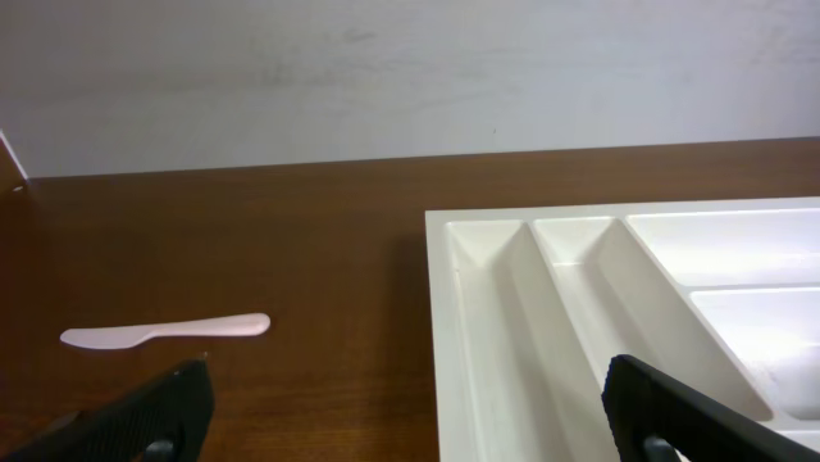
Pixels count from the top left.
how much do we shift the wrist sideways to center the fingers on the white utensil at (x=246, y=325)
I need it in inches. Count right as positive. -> -5.3
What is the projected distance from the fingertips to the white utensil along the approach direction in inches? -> 7.9
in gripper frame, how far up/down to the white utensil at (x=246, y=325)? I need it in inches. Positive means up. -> -5.7
